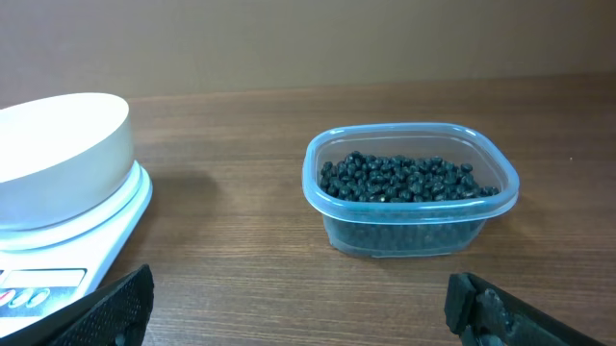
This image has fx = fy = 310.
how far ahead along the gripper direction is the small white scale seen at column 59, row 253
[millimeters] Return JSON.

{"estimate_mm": 138}

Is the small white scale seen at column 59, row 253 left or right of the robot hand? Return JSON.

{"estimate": "left"}

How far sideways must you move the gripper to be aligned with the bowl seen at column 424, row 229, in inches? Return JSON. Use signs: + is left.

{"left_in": -3.5}

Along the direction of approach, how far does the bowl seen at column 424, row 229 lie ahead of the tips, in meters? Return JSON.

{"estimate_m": 0.123}

